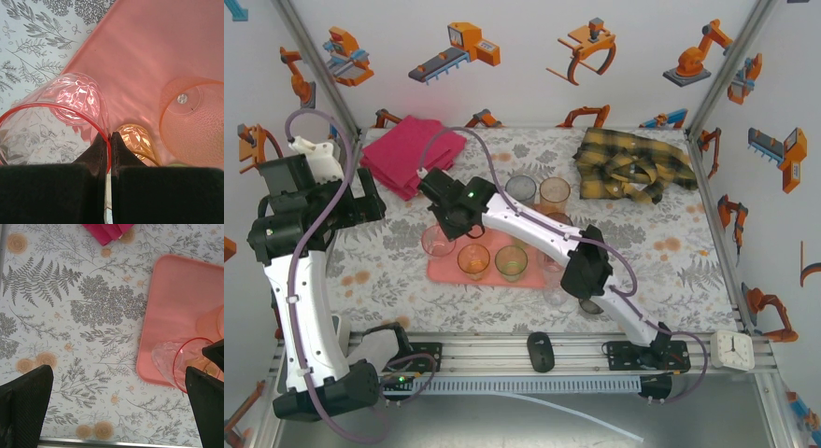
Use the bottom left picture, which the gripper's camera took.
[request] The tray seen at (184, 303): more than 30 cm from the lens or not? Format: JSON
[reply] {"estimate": true}
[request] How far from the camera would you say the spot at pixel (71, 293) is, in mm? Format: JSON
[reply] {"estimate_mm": 436}
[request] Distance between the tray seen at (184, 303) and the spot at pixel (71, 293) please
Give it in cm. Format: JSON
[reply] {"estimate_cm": 23.6}
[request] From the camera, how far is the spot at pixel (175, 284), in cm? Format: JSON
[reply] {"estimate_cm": 45.2}
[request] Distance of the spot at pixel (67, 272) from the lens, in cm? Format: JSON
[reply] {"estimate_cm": 43.6}
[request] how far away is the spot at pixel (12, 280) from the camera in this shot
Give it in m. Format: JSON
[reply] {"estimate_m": 0.426}
